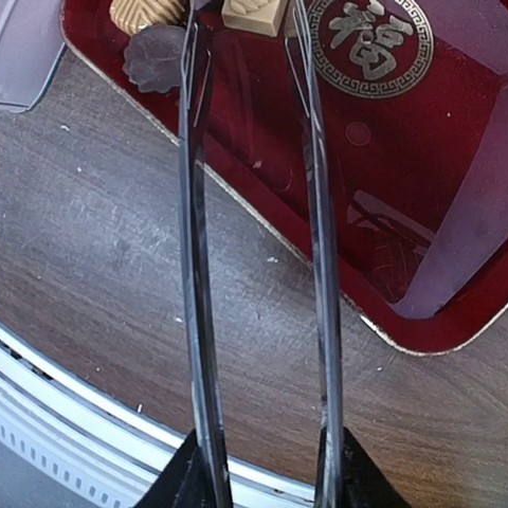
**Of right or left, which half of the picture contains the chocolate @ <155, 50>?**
left

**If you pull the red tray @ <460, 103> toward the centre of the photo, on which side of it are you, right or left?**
left

